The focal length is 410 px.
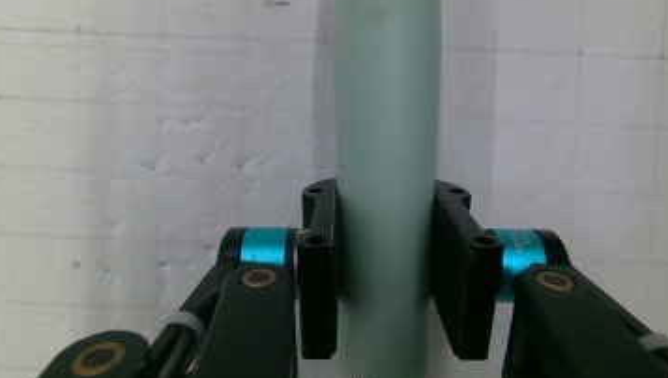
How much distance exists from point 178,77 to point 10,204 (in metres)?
0.062

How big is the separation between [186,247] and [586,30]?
132mm

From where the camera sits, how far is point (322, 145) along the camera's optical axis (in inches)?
4.64

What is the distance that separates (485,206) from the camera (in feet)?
0.386

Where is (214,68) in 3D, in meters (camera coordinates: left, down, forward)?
(0.034, -0.035, 0.118)

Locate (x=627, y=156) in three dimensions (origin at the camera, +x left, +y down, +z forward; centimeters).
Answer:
(-8.6, -1.0, 11.7)

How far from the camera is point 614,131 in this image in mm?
116

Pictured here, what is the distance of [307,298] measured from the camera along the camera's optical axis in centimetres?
7.2

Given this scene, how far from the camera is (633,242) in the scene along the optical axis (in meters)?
0.117

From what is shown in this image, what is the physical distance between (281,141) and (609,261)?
4.05 inches

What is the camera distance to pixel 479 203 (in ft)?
0.386

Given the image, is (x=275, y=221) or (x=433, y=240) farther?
(x=275, y=221)

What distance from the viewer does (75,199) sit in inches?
4.72

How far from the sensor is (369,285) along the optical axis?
0.081m

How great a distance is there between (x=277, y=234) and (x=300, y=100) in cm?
5.2

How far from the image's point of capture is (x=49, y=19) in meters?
0.118

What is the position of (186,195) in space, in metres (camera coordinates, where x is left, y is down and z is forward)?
(0.043, 0.002, 0.119)

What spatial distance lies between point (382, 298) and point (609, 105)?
0.092 m

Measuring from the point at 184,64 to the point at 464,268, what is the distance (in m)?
0.095

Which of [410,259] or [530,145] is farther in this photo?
[530,145]

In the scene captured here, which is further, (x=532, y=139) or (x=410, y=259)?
(x=532, y=139)
